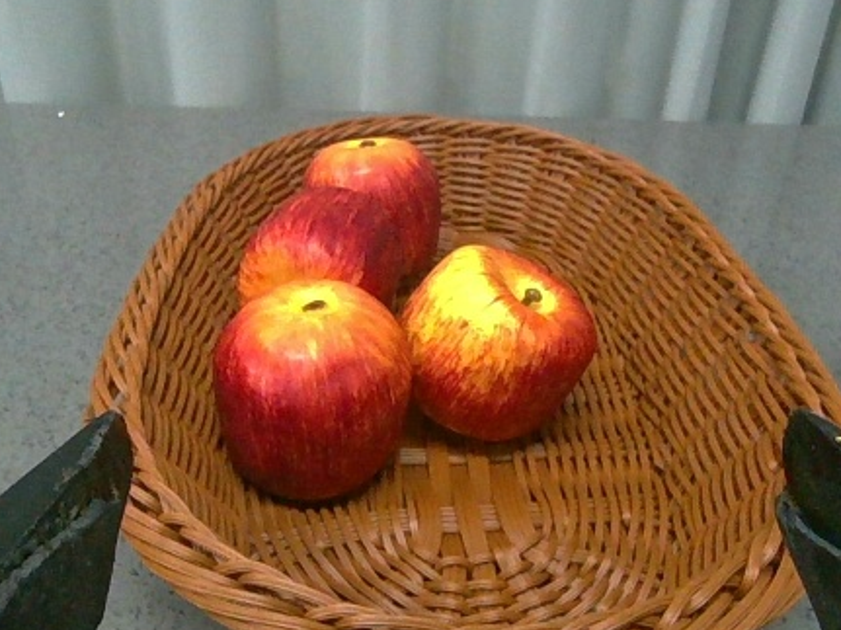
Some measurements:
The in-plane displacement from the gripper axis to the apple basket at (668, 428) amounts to 10 centimeters right and 13 centimeters down.
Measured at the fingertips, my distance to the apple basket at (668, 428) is 22 centimeters.
